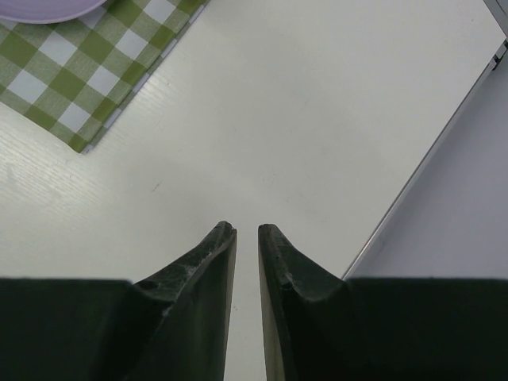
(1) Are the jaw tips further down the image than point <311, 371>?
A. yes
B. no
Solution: B. no
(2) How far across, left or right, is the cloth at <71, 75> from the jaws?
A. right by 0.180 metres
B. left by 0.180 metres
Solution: B. left by 0.180 metres
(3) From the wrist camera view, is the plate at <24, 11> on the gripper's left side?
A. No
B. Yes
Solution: B. Yes
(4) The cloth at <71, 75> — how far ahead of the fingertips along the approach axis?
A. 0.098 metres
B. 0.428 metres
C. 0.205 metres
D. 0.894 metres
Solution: C. 0.205 metres
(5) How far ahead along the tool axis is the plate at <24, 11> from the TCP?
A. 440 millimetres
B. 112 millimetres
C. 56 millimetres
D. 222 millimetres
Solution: D. 222 millimetres
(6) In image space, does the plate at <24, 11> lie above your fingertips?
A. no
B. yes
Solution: B. yes
